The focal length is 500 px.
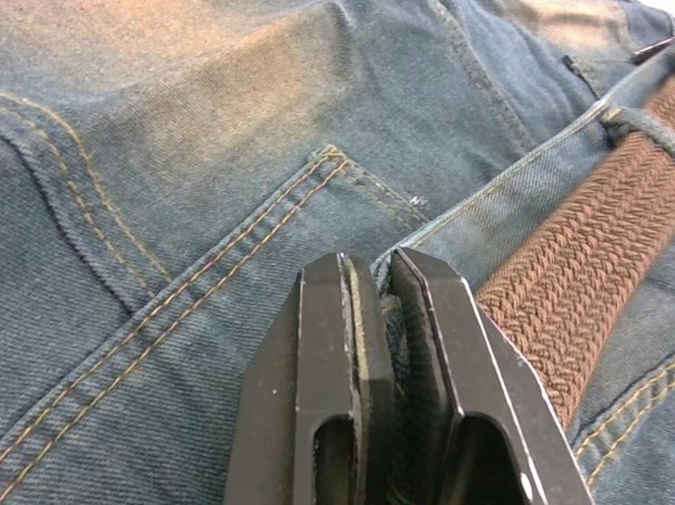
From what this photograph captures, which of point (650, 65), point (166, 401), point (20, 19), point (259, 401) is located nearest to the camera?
point (259, 401)

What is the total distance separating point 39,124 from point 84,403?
0.184 ft

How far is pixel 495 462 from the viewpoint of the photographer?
0.183 feet

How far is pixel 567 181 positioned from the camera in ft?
0.472

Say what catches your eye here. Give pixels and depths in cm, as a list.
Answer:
- belt [576, 280]: 10.5 cm

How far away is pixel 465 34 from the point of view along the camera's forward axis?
0.560 feet

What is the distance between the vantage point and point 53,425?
8.0cm

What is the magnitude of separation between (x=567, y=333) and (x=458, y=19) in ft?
0.406

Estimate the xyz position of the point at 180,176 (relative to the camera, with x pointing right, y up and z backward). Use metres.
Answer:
(-0.036, 0.017, -0.113)

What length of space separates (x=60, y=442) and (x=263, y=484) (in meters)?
0.046

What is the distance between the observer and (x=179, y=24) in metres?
0.140

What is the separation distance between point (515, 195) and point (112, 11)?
119mm

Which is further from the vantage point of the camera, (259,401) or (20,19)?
(20,19)

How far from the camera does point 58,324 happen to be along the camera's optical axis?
0.291 feet

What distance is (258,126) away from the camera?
133 millimetres

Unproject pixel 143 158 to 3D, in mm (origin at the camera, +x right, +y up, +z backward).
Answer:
(-43, 21, -109)

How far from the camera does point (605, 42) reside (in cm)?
21.6

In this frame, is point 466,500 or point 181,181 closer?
point 466,500
